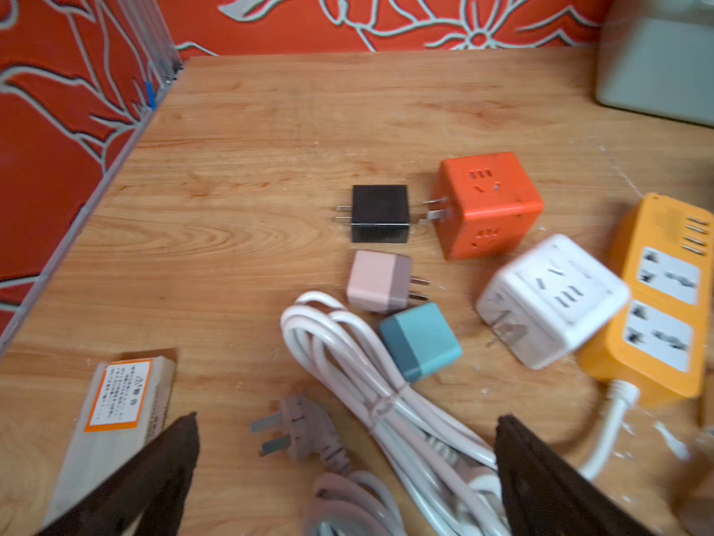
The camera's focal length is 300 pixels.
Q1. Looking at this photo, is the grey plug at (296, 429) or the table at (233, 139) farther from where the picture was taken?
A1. the table

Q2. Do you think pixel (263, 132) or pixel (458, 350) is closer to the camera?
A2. pixel (458, 350)

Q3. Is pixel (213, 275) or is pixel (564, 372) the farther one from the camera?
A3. pixel (213, 275)

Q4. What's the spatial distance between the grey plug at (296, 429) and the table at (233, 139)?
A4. 321 mm

